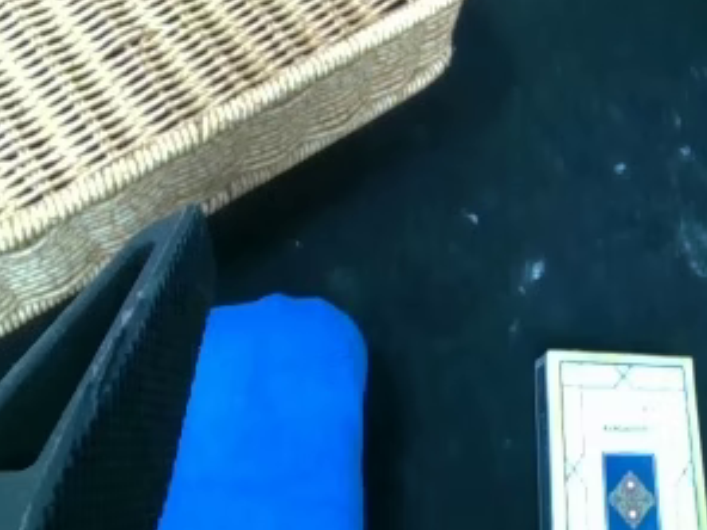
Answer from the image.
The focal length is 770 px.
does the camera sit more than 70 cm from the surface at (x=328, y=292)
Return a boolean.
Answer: false
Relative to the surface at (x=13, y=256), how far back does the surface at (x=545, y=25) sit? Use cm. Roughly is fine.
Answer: by 11 cm
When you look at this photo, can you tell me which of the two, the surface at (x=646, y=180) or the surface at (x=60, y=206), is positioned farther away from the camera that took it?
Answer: The surface at (x=646, y=180) is more distant.
